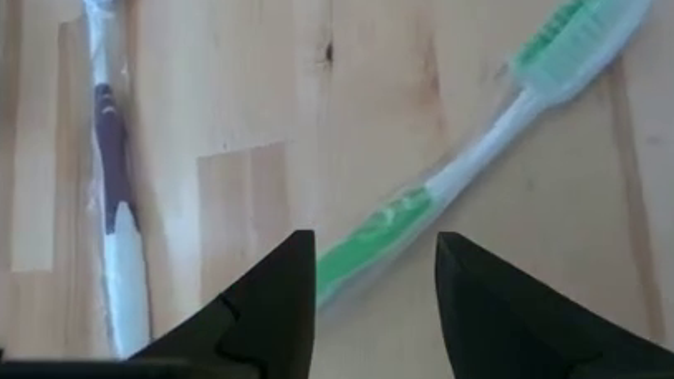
If the two objects were actually the same size, which would look bigger in the image, the toothbrush at [587, 32] or the purple handle at [110, 128]?

the toothbrush

With a barrier placed midway between the toothbrush at [587, 32] and the purple handle at [110, 128], which side of it in the image, right or left, would the arm reach to grab the toothbrush at [587, 32]?

right

Which side of the frame, right or left, would you cut away to lose the toothbrush at [587, 32] while keeping the purple handle at [110, 128]?

right

To touch the toothbrush at [587, 32], would the camera have to travel farther than the purple handle at [110, 128] is from it?

no

